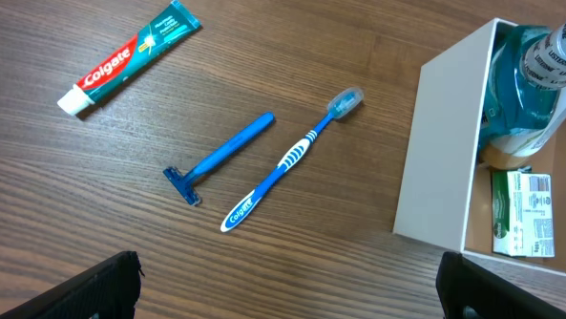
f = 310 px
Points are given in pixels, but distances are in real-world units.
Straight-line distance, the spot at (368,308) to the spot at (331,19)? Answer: Somewhere around 30.0 cm.
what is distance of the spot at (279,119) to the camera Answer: It's 30.9 cm away.
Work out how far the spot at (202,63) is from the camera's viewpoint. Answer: Roughly 30.3 cm from the viewpoint.
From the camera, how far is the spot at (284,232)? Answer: 29.9 cm or so.
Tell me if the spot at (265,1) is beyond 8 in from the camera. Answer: Yes
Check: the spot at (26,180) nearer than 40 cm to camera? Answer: Yes
